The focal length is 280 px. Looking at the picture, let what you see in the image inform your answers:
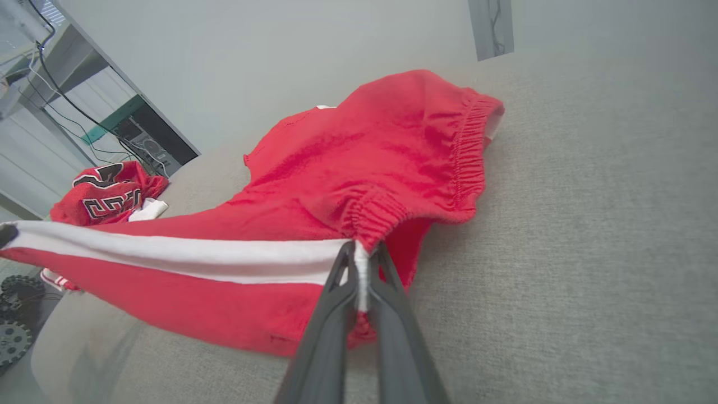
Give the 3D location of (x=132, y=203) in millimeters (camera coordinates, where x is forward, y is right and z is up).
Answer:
(457, -382, 36)

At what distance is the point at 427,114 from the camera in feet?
0.644

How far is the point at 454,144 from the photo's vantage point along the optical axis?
0.576ft

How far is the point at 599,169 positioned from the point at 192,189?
485 millimetres

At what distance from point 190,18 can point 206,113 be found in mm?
269

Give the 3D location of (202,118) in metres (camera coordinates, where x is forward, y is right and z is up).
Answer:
(0.881, -0.504, 0.343)

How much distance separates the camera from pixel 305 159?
0.899ft

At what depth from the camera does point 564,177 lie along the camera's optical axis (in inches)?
6.19

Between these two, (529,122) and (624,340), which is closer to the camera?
(624,340)

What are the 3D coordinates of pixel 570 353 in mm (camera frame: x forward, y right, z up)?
(108, 85, -52)

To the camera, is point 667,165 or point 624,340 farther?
point 667,165

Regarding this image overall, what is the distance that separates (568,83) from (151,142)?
1.743 m

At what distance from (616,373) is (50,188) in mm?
2691

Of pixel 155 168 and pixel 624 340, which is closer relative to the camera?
pixel 624 340

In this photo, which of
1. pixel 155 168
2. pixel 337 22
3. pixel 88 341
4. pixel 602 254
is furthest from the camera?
pixel 155 168

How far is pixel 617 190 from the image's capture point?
5.47 inches

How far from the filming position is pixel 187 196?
1.372 ft

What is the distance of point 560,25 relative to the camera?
48.4cm

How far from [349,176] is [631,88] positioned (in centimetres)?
21.1

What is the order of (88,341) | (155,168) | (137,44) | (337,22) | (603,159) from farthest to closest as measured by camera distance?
(155,168), (137,44), (337,22), (88,341), (603,159)

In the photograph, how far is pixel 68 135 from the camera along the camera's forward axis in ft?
4.225

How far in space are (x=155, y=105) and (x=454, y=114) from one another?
3.474ft

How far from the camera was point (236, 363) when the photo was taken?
6.97 inches
